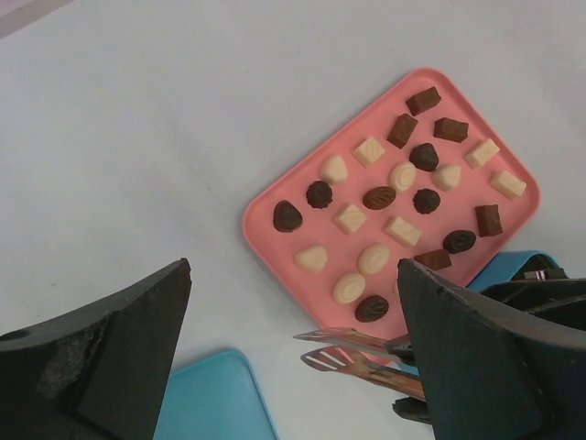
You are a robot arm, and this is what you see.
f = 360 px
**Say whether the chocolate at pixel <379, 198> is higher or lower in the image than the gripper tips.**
In the image, the chocolate at pixel <379, 198> appears higher than the gripper tips.

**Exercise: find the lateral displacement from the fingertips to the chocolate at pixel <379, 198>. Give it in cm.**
Just about 9.2 cm right.

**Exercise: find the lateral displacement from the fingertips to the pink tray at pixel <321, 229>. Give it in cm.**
Just about 3.0 cm right.

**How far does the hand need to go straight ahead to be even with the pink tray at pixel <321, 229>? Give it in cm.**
Approx. 15.7 cm.

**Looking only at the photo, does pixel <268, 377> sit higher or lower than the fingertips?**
Pixel <268, 377> is lower in the photo.

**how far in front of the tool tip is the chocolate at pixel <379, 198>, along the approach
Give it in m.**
About 0.184 m, forward only.

